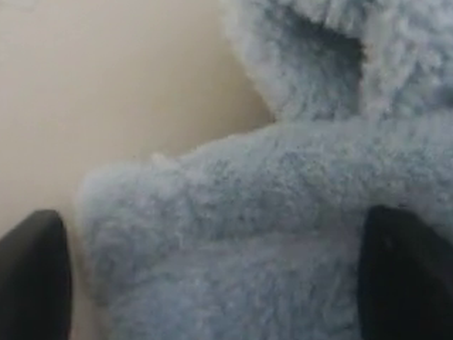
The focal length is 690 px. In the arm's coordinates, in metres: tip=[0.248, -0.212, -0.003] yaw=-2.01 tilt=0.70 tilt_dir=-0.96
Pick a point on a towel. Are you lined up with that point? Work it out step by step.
Towel: at (443, 12)
Spot straight below the gripper: (223, 292)
Error right in the picture ≈ 0.013 m
Error up in the picture ≈ 0.037 m
Picture right, in the arm's axes = (cos(yaw), sin(yaw)) = (cos(-2.01), sin(-2.01)) = (-0.425, -0.905)
Picture up, in the arm's axes = (-sin(yaw), cos(yaw)) = (0.905, -0.425)
Move = error right * picture right + error up * picture up = 0.013 * (-0.425, -0.905) + 0.037 * (0.905, -0.425) = (0.028, -0.027) m
Target = tip + move = (0.248, -0.212) + (0.028, -0.027) = (0.276, -0.239) m
Distance to move = sqrt(0.028^2 + (-0.027)^2) = 0.039 m
Lined up (within 0.02 m)? 0.039 >= 0.02, so no
